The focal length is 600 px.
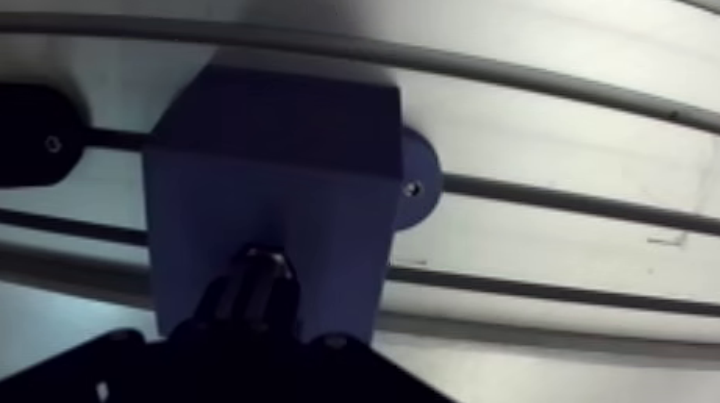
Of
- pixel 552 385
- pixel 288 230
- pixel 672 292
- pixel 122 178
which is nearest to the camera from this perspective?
pixel 288 230

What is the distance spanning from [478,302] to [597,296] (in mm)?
61

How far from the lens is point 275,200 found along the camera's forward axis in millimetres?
168

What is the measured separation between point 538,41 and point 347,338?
0.14 metres

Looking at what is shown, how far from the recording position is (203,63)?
0.22 meters

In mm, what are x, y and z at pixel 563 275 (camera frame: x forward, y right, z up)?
(265, 94, -34)

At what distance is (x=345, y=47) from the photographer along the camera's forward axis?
21.8cm

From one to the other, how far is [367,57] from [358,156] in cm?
6.4

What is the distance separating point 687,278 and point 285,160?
0.701 ft

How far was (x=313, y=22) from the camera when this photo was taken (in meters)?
0.21

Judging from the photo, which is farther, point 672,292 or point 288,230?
point 672,292

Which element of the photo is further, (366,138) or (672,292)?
(672,292)

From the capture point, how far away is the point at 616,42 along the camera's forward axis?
20.6 centimetres

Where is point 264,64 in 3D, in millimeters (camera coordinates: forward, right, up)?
(218, -35, 51)

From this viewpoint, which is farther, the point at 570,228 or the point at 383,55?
the point at 570,228

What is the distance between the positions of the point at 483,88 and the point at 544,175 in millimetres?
47

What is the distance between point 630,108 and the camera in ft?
0.74

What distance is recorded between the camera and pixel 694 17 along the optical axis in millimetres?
197

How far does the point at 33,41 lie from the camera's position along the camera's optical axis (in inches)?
8.42

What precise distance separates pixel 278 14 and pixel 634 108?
145 millimetres

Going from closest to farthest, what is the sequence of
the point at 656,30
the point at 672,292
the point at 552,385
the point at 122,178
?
the point at 656,30, the point at 122,178, the point at 672,292, the point at 552,385

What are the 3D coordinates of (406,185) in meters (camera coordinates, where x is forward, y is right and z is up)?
(0.235, 0.018, 0.006)

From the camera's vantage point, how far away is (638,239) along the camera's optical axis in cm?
25.2
